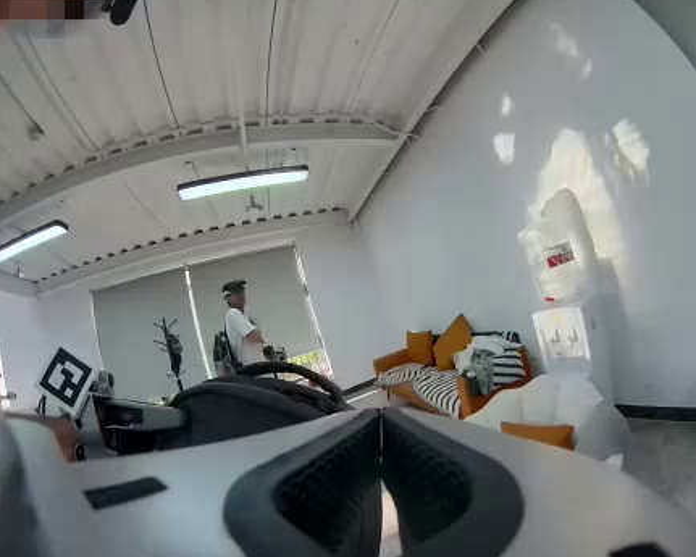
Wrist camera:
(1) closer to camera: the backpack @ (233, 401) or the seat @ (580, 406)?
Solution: The backpack is the nearer one.
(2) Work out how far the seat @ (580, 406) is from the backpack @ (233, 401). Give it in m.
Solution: About 1.28 m apart.
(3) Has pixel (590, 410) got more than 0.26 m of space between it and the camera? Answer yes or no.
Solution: Yes
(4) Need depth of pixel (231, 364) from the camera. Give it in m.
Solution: Approximately 1.87 m.
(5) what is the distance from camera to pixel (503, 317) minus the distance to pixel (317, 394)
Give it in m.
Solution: Something like 1.33 m.
